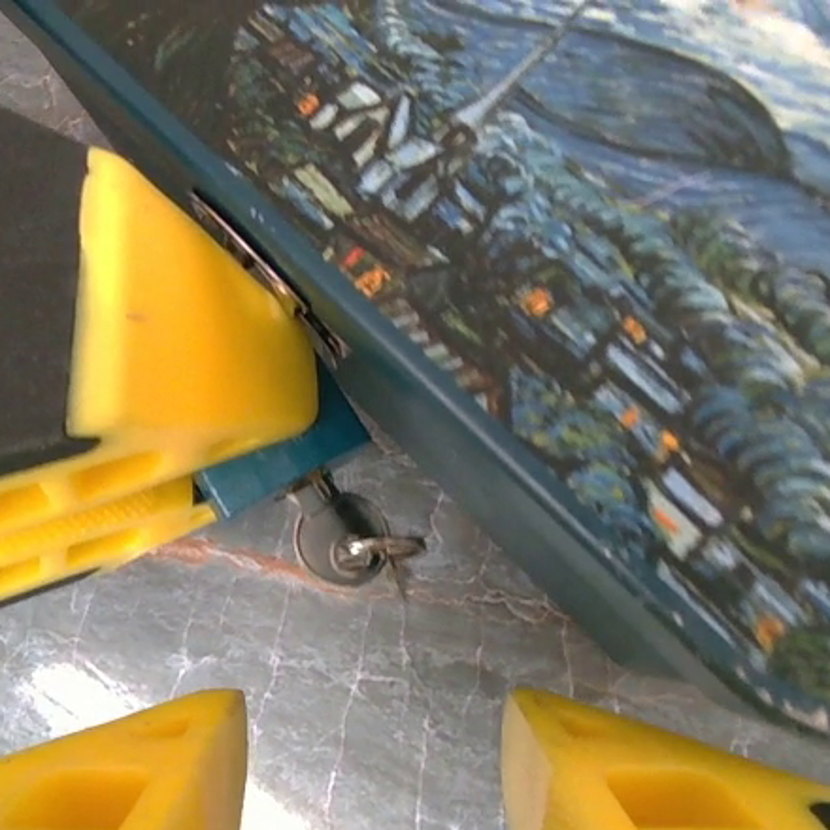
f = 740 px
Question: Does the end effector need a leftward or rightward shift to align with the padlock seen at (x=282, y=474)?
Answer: left

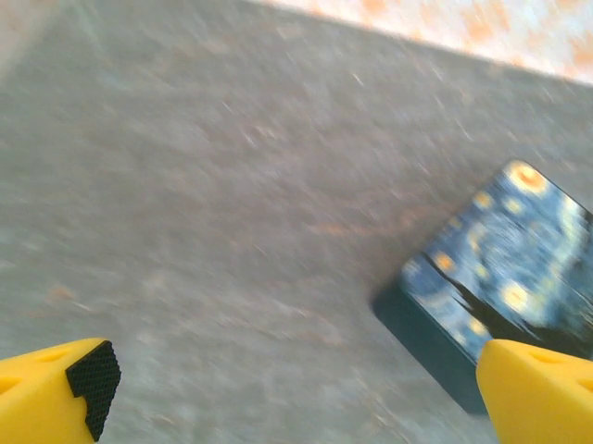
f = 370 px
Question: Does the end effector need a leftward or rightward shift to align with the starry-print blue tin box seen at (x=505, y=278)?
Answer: right

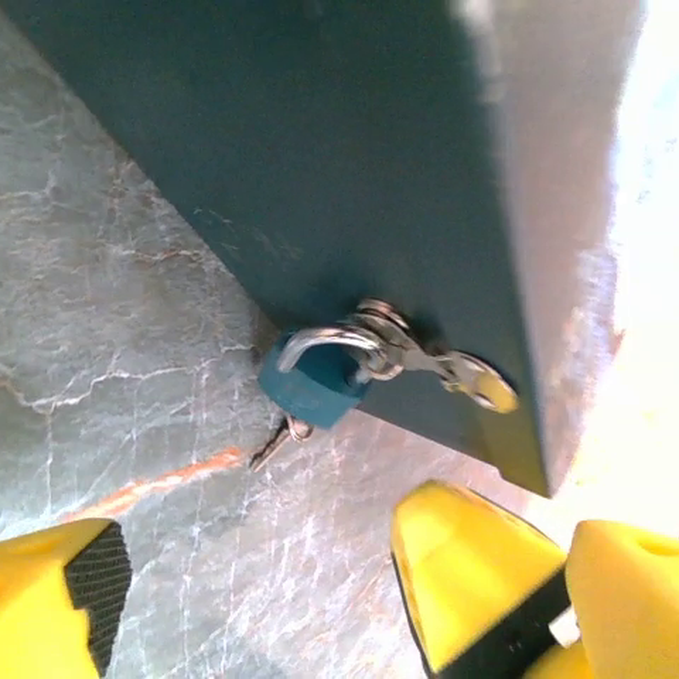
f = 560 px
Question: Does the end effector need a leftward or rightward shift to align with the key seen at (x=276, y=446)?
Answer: left

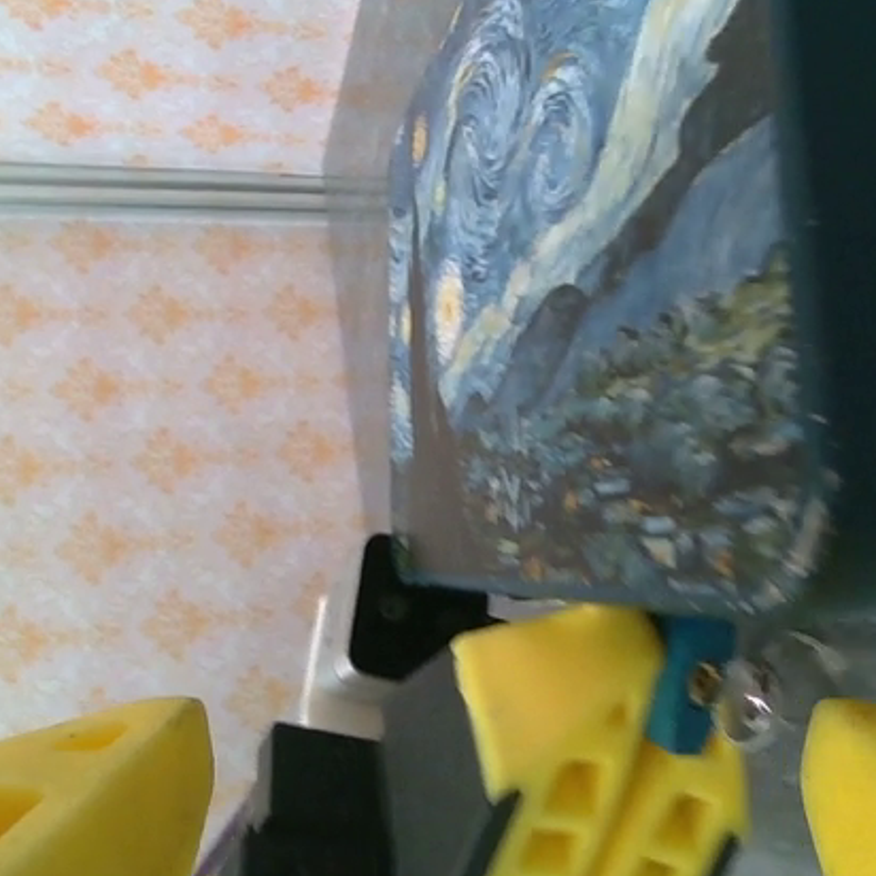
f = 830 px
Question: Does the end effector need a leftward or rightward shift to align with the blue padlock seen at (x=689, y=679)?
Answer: right

